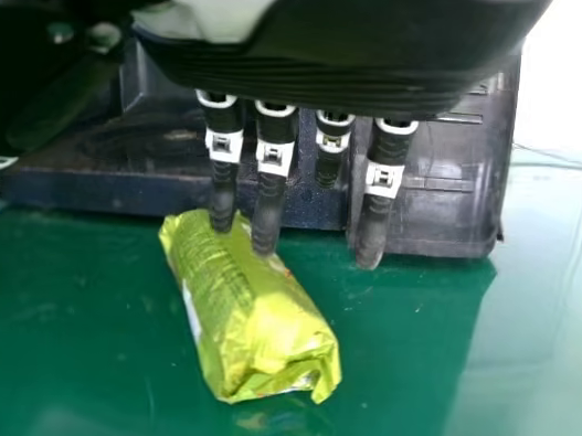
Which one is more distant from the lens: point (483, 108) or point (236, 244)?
point (483, 108)
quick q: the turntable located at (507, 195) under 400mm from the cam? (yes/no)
No turntable visible
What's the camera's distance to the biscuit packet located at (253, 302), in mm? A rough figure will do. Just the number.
153
